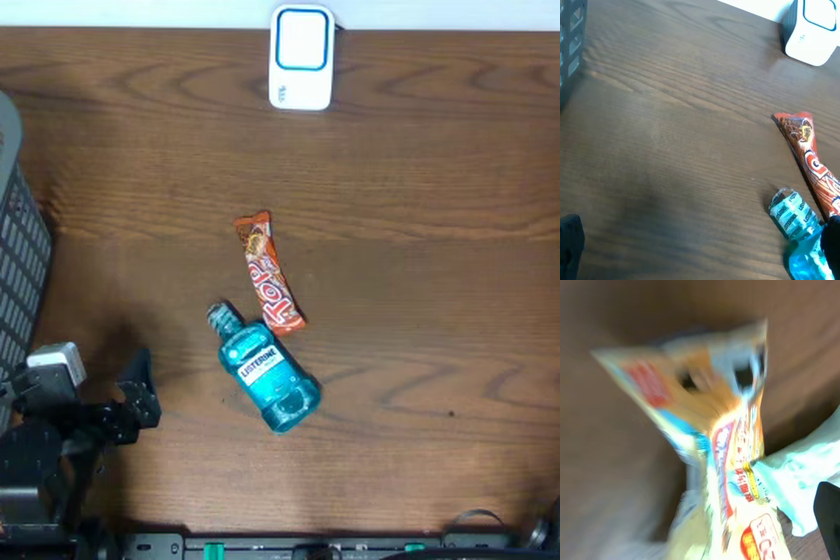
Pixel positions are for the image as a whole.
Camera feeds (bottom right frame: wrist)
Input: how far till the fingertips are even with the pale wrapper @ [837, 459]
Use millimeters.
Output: 94
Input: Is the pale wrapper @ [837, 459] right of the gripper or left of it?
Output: right
